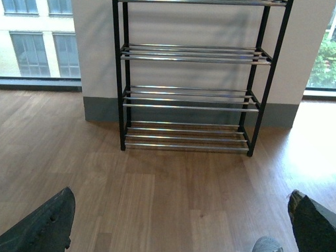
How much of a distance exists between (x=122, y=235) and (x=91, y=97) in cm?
68.3

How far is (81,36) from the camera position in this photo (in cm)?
103.0

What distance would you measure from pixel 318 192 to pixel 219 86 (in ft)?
1.83

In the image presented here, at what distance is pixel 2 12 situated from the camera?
1.41 m

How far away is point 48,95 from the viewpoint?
145.6 centimetres

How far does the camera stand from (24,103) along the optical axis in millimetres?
1358

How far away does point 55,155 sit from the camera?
95.7cm

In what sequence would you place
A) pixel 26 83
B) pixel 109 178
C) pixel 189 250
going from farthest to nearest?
pixel 26 83, pixel 109 178, pixel 189 250

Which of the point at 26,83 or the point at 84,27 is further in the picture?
the point at 26,83

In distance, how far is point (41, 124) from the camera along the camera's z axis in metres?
1.16

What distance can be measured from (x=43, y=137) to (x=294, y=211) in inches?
44.11

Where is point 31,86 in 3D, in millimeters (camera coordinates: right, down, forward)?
(-791, -233, 1504)

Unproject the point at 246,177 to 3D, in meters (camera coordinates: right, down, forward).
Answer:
(0.259, 0.170, 0.866)

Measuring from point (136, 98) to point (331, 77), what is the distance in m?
1.13

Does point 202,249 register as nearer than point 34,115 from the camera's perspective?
Yes

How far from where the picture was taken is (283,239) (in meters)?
0.67

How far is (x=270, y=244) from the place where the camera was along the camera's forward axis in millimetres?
599
